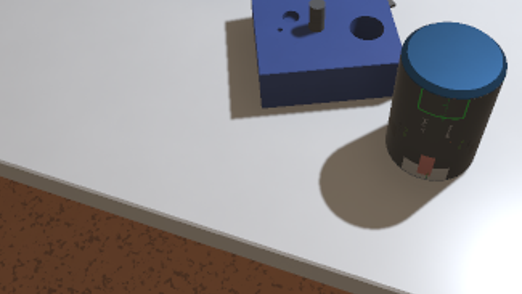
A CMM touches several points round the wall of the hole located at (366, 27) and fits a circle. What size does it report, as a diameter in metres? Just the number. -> 0.031
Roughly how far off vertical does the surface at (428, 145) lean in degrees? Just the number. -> 0
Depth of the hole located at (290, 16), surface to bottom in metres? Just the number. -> 0.007
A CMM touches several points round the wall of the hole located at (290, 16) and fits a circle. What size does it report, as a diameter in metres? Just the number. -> 0.016
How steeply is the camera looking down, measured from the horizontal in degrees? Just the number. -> 55
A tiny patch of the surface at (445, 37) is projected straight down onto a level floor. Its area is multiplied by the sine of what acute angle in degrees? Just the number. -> 90
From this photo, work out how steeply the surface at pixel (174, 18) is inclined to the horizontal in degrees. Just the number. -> 0
